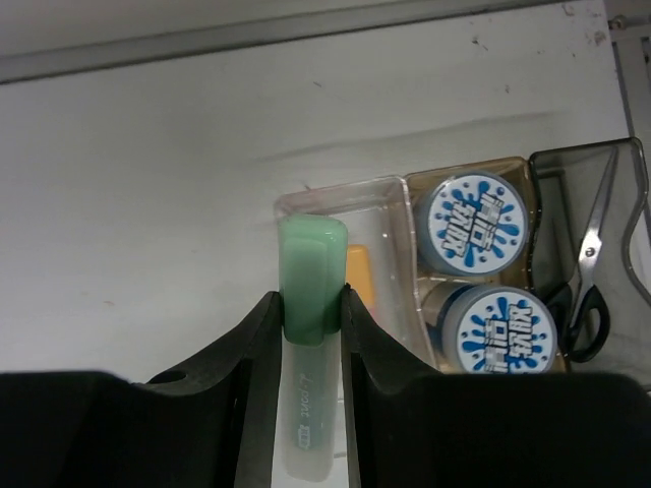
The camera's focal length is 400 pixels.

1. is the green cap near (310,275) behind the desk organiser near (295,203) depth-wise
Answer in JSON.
{"result": false}
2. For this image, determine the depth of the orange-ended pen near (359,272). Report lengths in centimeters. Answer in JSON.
{"result_cm": 29.5}
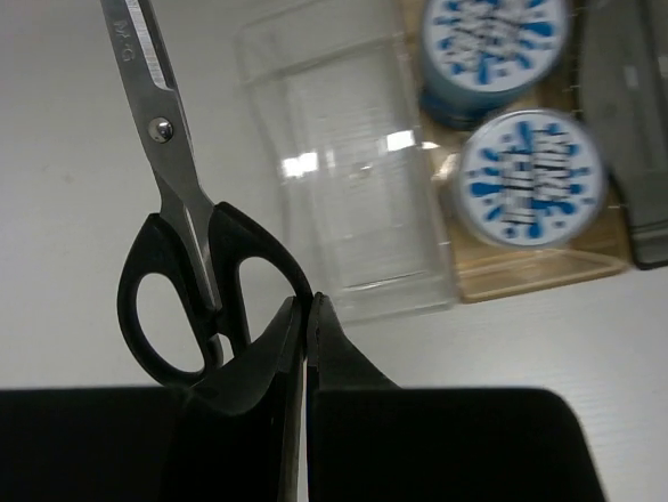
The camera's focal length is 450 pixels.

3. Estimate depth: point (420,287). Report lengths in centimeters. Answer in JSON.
{"result_cm": 28.5}
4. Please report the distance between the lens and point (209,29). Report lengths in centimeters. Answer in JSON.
{"result_cm": 28.9}
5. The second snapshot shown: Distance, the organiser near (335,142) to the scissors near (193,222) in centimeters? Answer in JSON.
{"result_cm": 16.5}
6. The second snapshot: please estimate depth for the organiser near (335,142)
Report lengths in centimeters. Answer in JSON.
{"result_cm": 28.5}
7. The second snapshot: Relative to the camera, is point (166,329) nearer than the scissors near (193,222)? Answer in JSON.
{"result": false}
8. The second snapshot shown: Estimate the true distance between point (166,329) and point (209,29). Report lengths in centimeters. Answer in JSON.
{"result_cm": 20.2}
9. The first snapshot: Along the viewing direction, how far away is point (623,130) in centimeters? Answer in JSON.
{"result_cm": 33.7}
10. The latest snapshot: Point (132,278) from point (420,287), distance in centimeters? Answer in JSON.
{"result_cm": 18.6}
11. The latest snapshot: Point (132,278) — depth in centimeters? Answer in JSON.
{"result_cm": 14.4}
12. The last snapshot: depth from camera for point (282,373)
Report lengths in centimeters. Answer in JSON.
{"result_cm": 8.3}
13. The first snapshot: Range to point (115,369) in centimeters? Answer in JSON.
{"result_cm": 29.4}
